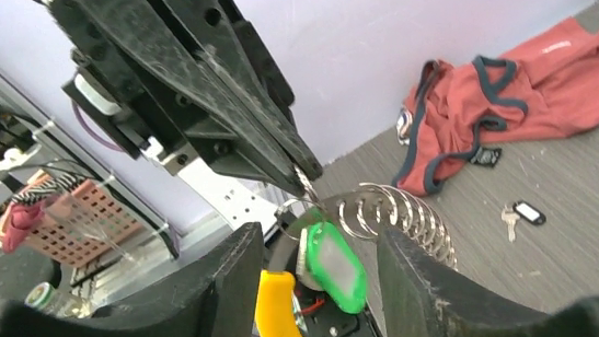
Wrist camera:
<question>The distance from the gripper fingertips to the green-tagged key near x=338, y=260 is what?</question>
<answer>Approx. 0.021 metres.</answer>
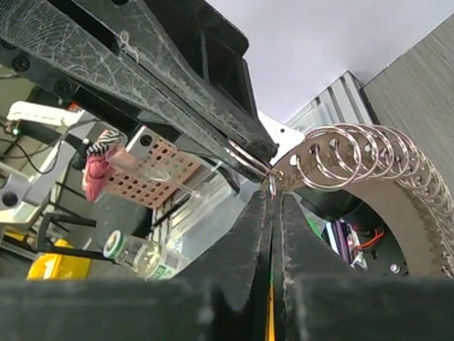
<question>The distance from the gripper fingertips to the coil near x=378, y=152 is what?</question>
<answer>Approx. 0.044 metres.</answer>
